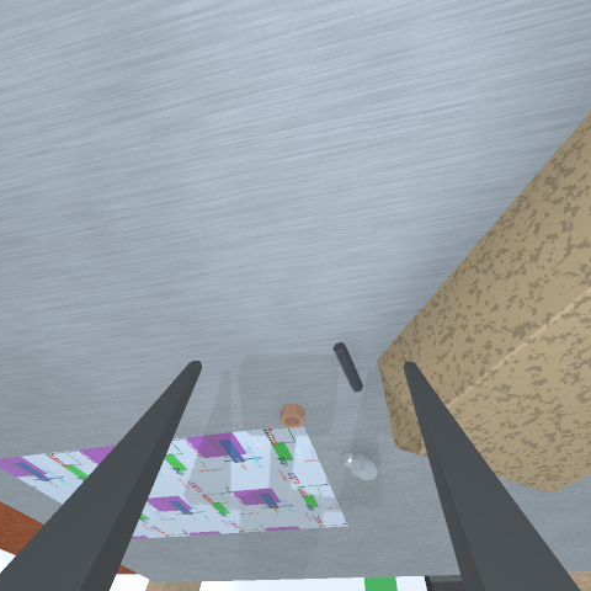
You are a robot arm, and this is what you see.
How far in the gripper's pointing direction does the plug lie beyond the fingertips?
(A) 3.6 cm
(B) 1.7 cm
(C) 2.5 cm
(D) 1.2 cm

(A)

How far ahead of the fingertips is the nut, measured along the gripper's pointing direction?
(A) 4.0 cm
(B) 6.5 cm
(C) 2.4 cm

(A)

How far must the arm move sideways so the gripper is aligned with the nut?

1.2 cm to the left

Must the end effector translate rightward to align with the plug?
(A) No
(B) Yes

(B)

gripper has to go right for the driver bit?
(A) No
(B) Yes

(B)

